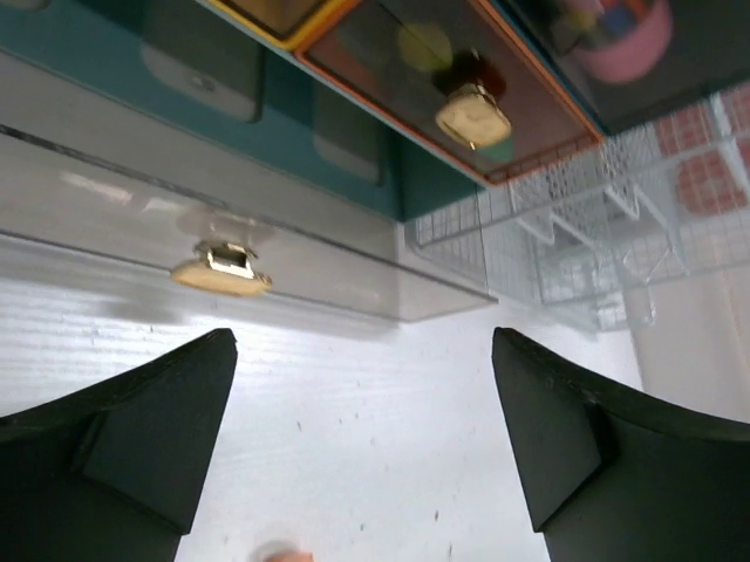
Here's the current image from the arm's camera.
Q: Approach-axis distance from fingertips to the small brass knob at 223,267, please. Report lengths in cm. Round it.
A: 4 centimetres
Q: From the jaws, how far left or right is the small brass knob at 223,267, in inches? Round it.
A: left: 2 inches
